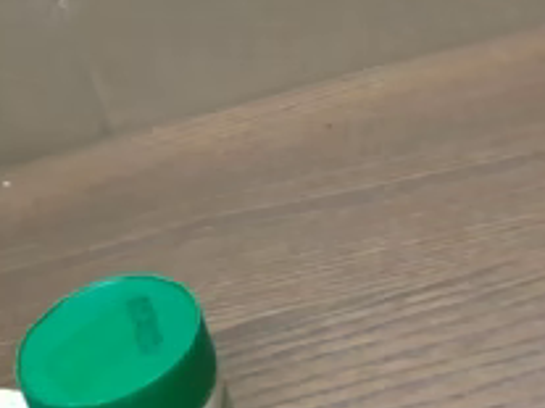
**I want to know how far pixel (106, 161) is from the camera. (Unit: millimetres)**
621 mm

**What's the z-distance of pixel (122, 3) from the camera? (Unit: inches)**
23.8 in

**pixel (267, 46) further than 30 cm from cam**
yes

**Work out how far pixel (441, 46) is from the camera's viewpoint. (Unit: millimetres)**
623 mm

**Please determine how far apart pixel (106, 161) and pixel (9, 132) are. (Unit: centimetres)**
9.5 cm

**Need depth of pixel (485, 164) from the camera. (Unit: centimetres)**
48.2 cm

